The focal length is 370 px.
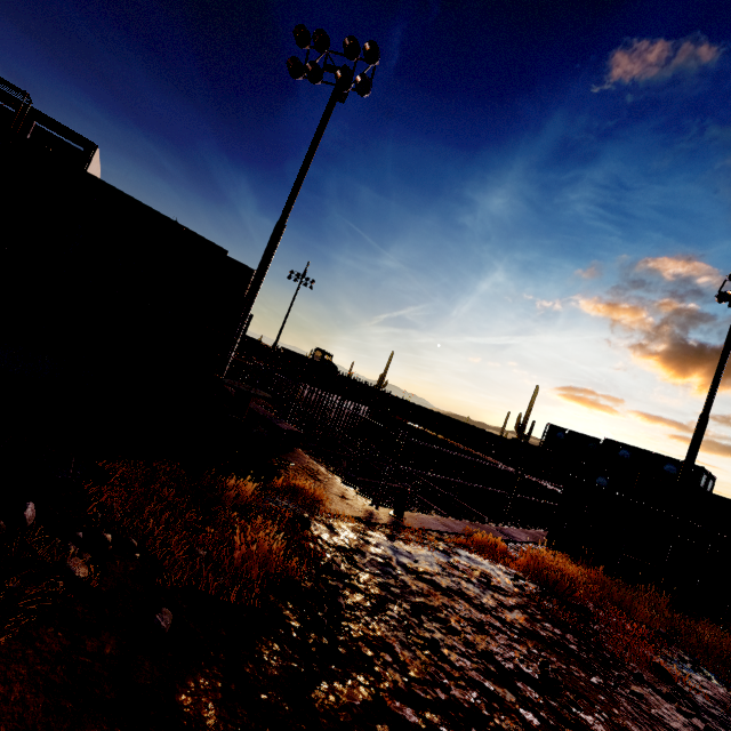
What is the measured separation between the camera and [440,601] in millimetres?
3896

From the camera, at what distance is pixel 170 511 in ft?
11.4

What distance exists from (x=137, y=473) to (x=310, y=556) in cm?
214

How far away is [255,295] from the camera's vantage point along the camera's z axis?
1158 cm

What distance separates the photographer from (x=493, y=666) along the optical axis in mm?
3141

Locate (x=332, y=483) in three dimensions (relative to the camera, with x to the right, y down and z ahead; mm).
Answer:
(-584, 2121, 6559)

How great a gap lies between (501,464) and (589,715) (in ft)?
104

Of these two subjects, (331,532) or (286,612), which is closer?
(286,612)

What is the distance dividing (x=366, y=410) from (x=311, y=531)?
3741 cm

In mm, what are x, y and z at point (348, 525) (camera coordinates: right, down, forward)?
(-221, 2144, 4883)

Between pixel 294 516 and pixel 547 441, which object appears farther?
pixel 547 441

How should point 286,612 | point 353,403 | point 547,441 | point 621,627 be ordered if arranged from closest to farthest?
point 286,612 → point 621,627 → point 547,441 → point 353,403

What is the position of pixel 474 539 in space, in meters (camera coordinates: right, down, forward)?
(1.89, 3.02, 6.33)

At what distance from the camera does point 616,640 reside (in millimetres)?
4445

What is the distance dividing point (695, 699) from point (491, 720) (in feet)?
10.9

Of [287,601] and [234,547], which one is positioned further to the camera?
[234,547]

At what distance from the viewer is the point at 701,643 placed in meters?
5.45

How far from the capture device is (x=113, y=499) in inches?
130

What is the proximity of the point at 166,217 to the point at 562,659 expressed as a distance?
8517 millimetres

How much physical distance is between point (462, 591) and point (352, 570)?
58.6 inches

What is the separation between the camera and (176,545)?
2.98 metres

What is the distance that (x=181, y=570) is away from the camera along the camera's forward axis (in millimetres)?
2670

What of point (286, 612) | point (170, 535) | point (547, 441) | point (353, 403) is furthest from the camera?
point (353, 403)
